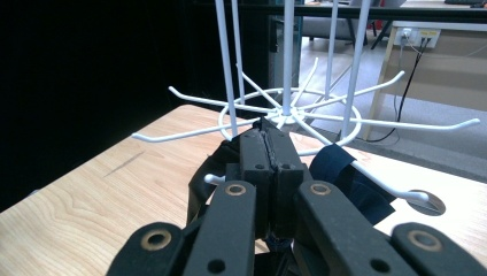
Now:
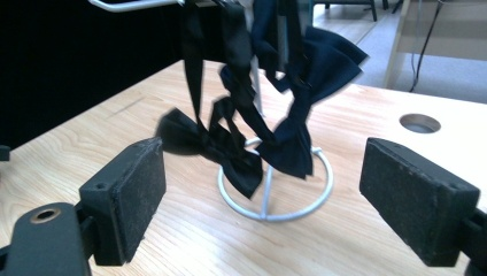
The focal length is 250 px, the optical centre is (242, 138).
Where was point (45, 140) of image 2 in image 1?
[34, 203]
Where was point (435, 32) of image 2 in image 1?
[415, 78]
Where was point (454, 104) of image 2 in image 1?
[453, 179]
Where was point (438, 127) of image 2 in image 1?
[443, 207]
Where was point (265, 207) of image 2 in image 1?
out of view
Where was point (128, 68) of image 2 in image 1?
[118, 100]
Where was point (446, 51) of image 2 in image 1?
[424, 95]
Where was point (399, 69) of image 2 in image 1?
[380, 105]
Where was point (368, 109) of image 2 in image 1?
hidden
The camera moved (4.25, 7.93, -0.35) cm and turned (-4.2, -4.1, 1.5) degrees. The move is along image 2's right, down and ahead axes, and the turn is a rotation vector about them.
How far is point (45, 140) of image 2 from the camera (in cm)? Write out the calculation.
In image 1: (34, 203)
Lens distortion: small
With the camera's turn undone = (34, 203) rotated by (4.2, 4.1, -1.5) degrees = (67, 186)
Parallax in y = 186 - 140 = 46 px
Pixels from centre = 186 - 138 = 48 px
Depth = (focal length × move down - pixels from centre × move ahead) / parallax = (250 × 7.93 - 48 × (-0.35)) / 46 = (1982.5 - (-16.8)) / 46 = 1999.3 / 46 = 43.5 cm
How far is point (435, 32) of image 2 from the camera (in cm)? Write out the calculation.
In image 1: (415, 78)
Lens distortion: small
With the camera's turn undone = (415, 78) rotated by (4.2, 4.1, -1.5) degrees = (445, 49)
Parallax in y = 49 - 32 = 17 px
Pixels from centre = 49 - 138 = -89 px
Depth = (focal length × move down - pixels from centre × move ahead) / parallax = (250 × 7.93 - (-89) × (-0.35)) / 17 = (1982.5 - 31.15) / 17 = 1951.35 / 17 = 114.8 cm
